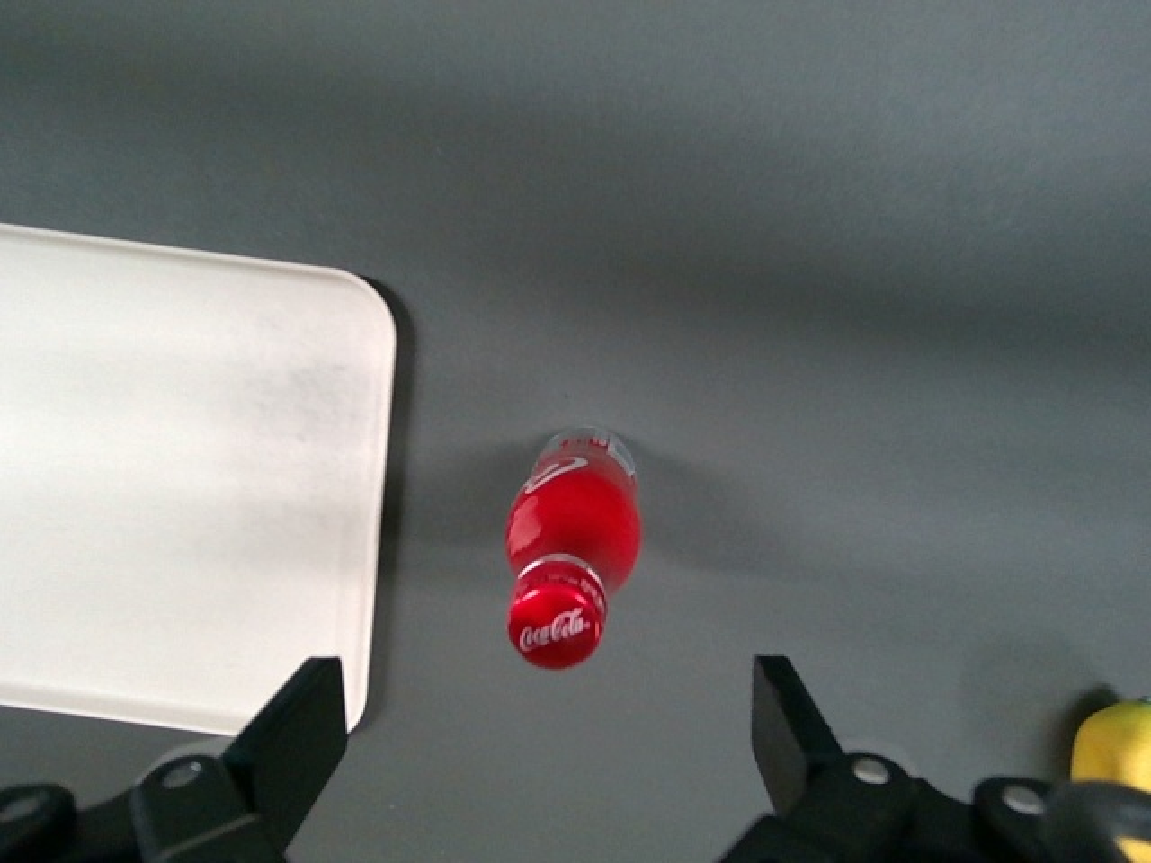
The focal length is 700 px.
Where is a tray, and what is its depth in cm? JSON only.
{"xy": [198, 396], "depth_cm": 36.8}
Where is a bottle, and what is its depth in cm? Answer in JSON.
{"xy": [572, 520], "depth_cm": 23.6}
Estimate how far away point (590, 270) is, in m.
0.35
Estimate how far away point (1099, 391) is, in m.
0.36
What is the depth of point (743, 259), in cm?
35.2
